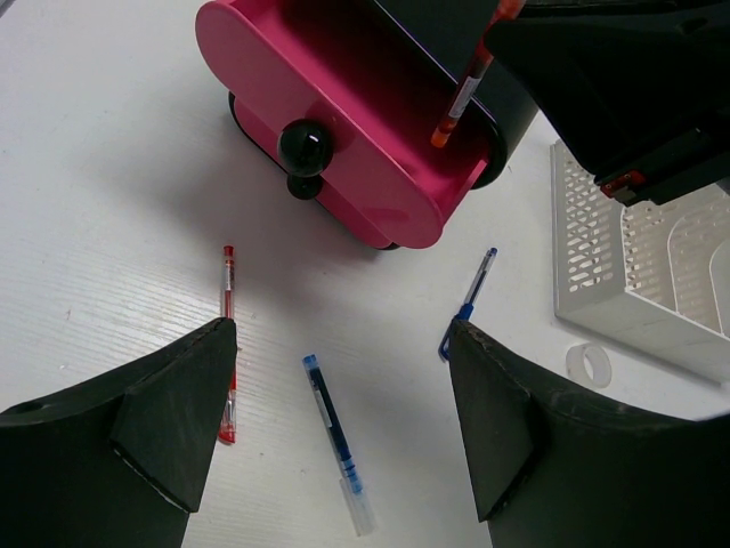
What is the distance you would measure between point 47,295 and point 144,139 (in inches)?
5.65

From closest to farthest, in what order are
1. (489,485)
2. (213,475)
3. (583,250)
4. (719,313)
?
(489,485) < (213,475) < (583,250) < (719,313)

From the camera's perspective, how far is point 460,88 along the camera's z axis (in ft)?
0.738

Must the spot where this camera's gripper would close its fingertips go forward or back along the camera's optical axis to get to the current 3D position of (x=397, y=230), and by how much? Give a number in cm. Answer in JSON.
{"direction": "forward", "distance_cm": 12.2}

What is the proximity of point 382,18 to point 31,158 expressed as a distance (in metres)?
0.264

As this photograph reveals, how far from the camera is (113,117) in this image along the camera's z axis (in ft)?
1.164

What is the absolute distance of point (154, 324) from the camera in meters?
0.320

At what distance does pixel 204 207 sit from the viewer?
36.5 centimetres

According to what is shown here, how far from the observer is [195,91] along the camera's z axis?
0.396 m

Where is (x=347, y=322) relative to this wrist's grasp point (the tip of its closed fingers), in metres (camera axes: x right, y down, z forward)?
(-0.003, 0.022, 0.242)

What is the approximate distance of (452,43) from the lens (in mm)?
276

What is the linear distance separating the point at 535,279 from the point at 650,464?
505mm

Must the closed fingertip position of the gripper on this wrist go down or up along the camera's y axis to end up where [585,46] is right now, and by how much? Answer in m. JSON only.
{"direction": "up", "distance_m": 0.109}

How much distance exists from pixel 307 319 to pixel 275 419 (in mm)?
84

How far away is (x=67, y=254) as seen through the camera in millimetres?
309

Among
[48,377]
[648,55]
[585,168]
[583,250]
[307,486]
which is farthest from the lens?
[583,250]

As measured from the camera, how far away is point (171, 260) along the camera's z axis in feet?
1.115

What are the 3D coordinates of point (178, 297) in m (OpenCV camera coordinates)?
(-0.133, 0.014, 0.333)

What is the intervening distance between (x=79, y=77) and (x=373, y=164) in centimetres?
27.3

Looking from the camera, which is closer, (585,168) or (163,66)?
(585,168)

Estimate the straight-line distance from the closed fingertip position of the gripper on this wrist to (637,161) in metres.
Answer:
0.142

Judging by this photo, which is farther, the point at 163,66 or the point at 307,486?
the point at 163,66

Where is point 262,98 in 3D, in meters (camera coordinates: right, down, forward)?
(-0.053, -0.102, 0.254)

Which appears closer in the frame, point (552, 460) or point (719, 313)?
point (552, 460)

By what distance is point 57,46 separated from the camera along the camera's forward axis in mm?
354

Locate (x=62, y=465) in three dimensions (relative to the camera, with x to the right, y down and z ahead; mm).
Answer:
(-43, 27, 64)

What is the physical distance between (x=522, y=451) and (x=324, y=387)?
28.8 cm
